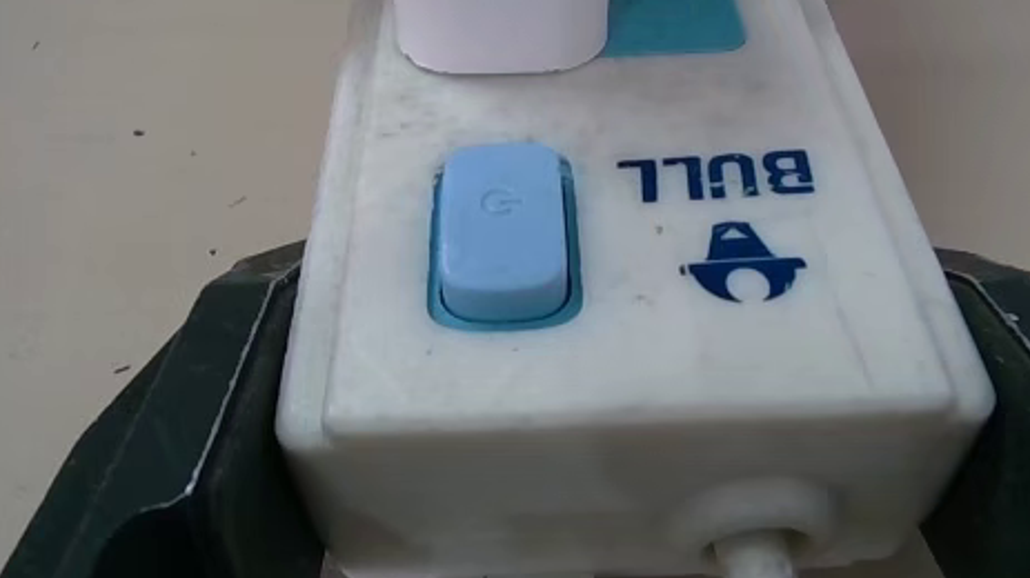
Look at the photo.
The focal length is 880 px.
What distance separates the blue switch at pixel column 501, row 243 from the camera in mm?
72 mm from the camera.
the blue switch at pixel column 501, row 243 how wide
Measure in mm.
My estimate is 11 mm.
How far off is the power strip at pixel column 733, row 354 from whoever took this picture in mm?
It's roughly 68 mm from the lens.
